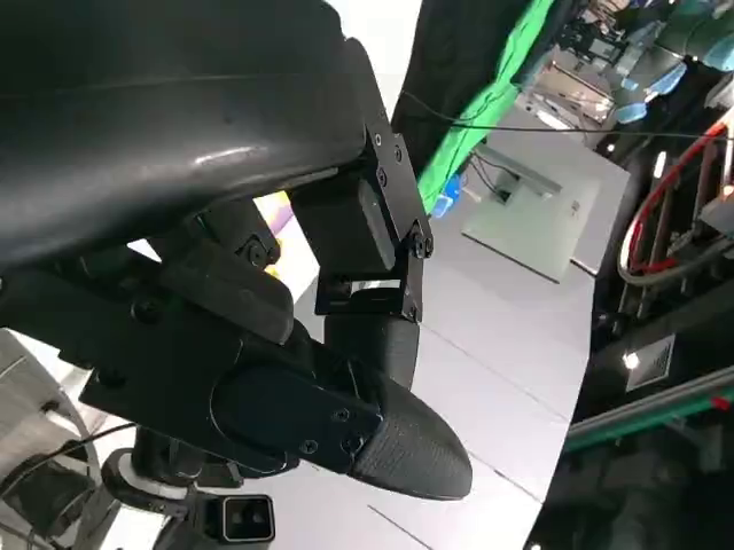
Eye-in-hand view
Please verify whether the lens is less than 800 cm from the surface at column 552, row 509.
yes

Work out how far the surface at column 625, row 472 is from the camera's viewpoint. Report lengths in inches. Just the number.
123.9

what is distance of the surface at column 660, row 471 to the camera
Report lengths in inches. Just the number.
116.0

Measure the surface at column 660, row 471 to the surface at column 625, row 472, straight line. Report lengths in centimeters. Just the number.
25.1

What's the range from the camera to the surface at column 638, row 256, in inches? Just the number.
181.7

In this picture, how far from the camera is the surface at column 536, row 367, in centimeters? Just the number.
188.2

